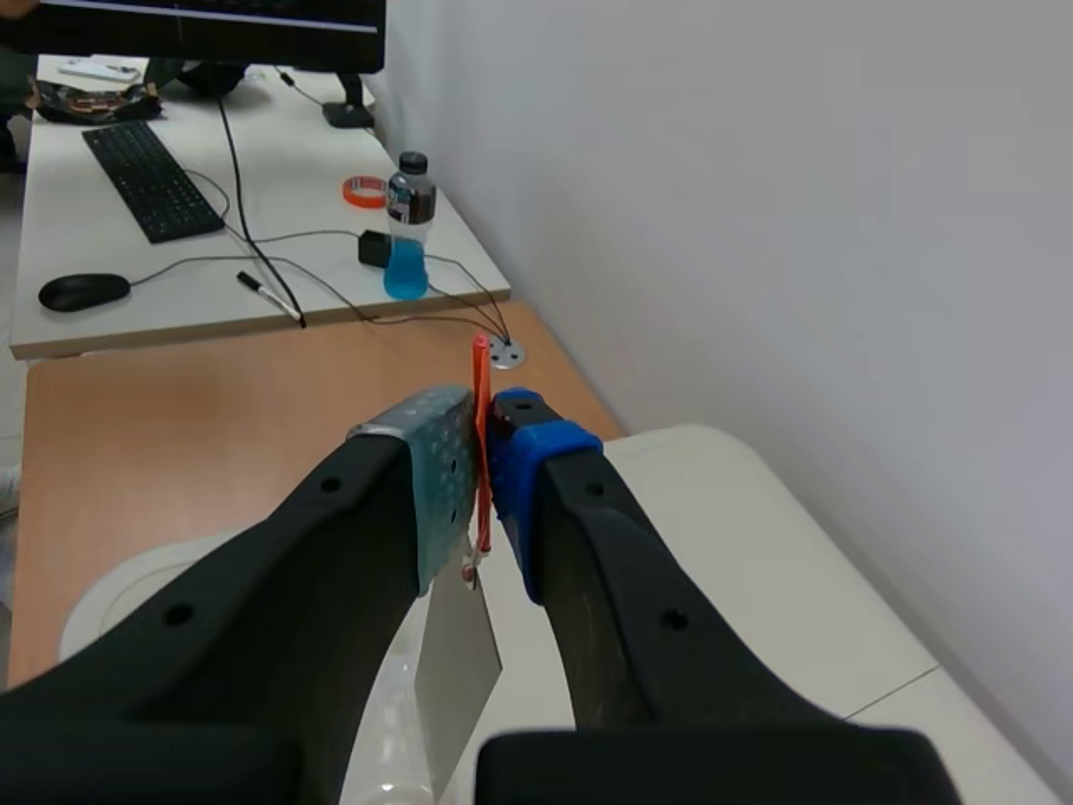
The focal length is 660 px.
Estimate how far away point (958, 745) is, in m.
0.454
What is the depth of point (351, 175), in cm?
128.0
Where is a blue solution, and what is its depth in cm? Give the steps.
Pixel: (404, 277)
Endpoints: (405, 240), (405, 299)
Size in the image = 299 − 240 = 59 px
Real size ≈ 9.2 cm
Distance = focal length × real size ÷ size in the image = 660 × 9.2 ÷ 59 = 102.9 cm
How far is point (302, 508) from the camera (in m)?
0.082
